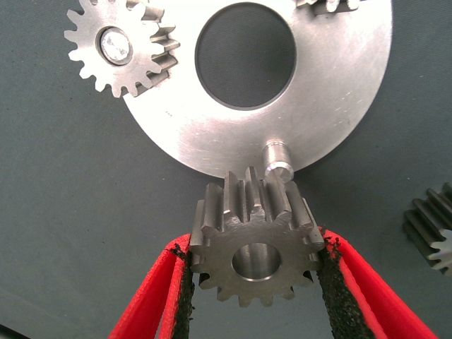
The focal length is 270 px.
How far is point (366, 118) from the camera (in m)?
0.150
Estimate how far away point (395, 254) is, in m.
0.197
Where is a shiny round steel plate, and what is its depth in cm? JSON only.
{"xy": [215, 138], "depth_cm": 15.5}
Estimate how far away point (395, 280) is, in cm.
21.0
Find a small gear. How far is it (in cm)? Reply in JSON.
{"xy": [253, 232], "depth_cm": 7.7}
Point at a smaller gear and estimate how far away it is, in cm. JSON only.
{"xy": [427, 226], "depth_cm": 16.5}
